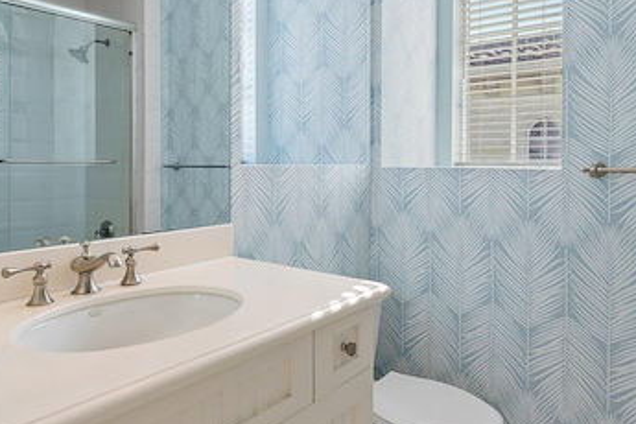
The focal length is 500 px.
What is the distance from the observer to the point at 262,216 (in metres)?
1.66

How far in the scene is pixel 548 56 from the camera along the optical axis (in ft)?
6.51

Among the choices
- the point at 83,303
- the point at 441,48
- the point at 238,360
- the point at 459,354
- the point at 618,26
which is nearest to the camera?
the point at 238,360

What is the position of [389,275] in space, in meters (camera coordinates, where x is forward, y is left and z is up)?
(2.06, -0.30, -0.25)

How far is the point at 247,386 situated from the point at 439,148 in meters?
1.68

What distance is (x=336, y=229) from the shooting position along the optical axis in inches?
75.1

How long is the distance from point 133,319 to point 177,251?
0.86ft

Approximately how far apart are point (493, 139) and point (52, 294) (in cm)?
177

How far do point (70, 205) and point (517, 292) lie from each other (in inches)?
54.3

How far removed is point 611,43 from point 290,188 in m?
1.12

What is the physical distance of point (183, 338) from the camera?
0.84 m

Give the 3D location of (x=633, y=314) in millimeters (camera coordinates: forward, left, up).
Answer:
(1497, -947, -300)

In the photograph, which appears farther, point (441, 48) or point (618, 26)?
point (441, 48)

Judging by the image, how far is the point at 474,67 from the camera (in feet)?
7.17

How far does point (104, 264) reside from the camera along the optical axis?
1.13m

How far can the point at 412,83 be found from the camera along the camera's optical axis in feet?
6.89

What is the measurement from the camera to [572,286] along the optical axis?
1.59 metres

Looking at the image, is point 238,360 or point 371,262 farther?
point 371,262

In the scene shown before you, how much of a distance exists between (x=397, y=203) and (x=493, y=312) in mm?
535

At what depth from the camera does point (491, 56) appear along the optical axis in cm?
213

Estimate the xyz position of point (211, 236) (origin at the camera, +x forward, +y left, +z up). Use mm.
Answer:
(1439, 295, -63)

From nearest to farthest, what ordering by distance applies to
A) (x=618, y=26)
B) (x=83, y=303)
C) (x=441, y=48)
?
(x=83, y=303) < (x=618, y=26) < (x=441, y=48)

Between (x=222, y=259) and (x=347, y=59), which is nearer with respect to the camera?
(x=222, y=259)
